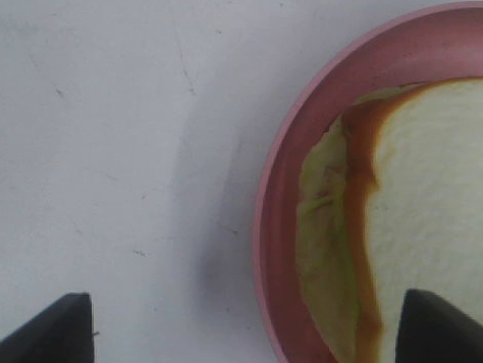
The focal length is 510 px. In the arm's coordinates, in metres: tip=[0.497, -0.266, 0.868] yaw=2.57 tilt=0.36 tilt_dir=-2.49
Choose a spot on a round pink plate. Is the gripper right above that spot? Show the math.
Round pink plate: pixel (463, 38)
Spot straight below the gripper: (208, 255)
Error right in the picture: about 0.111 m
Error up in the picture: about 0.100 m
Picture right, in the arm's axes = (cos(yaw), sin(yaw)) = (cos(2.57), sin(2.57)) = (-0.841, 0.541)
Picture up, in the arm's axes = (-sin(yaw), cos(yaw)) = (-0.541, -0.841)
Move = error right * picture right + error up * picture up = 0.111 * (-0.841, 0.541) + 0.100 * (-0.541, -0.841) = (-0.147, -0.024) m
Target = tip + move = (0.497, -0.266) + (-0.147, -0.024) = (0.350, -0.290) m
Length of the move = sqrt((-0.147)^2 + (-0.024)^2) = 0.149 m
Lined up (within 0.02 m)? 0.149 >= 0.02, so no
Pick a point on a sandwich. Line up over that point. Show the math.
Sandwich: pixel (433, 188)
Spot straight below the gripper: (208, 255)
Error right in the picture: about 0.084 m
Error up in the picture: about 0.032 m
Picture right, in the arm's axes = (cos(yaw), sin(yaw)) = (cos(2.57), sin(2.57)) = (-0.841, 0.541)
Picture up, in the arm's axes = (-sin(yaw), cos(yaw)) = (-0.541, -0.841)
Move = error right * picture right + error up * picture up = 0.084 * (-0.841, 0.541) + 0.032 * (-0.541, -0.841) = (-0.088, 0.019) m
Target = tip + move = (0.497, -0.266) + (-0.088, 0.019) = (0.409, -0.247) m
Length of the move = sqrt((-0.088)^2 + 0.019^2) = 0.090 m
Lined up before the move (within 0.02 m)? 0.090 >= 0.02, so no
